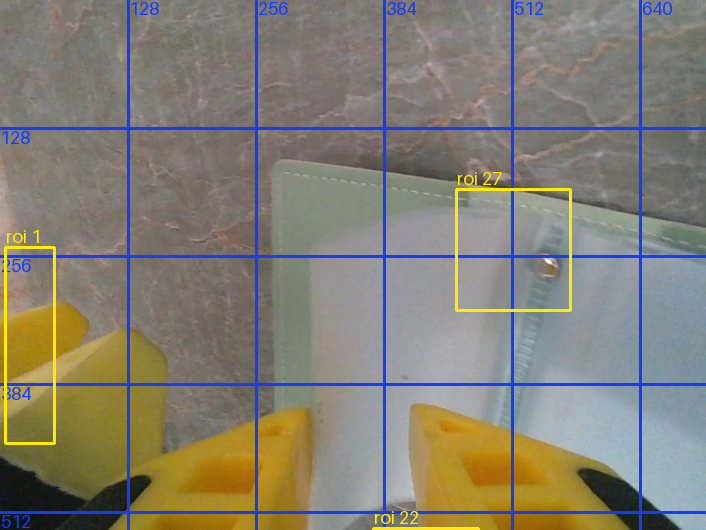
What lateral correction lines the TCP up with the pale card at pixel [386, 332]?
right: 0.4 in
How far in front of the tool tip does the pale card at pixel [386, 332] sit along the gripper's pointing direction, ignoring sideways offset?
1.8 in
